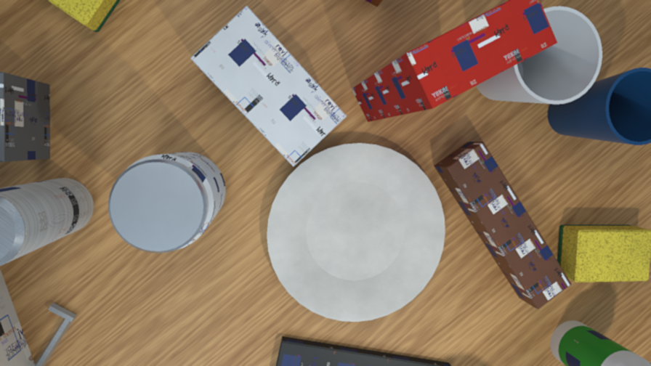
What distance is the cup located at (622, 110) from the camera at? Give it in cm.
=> 45.2 centimeters
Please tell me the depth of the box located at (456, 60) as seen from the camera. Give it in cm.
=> 28.3 centimeters
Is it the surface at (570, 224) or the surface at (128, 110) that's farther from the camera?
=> the surface at (570, 224)
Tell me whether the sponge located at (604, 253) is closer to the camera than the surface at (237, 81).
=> no
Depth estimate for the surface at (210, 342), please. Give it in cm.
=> 46.9 centimeters
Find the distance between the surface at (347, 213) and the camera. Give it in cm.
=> 47.1 centimeters
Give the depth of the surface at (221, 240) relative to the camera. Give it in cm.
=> 46.1 centimeters
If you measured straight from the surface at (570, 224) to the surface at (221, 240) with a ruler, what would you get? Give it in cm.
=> 38.2 centimeters
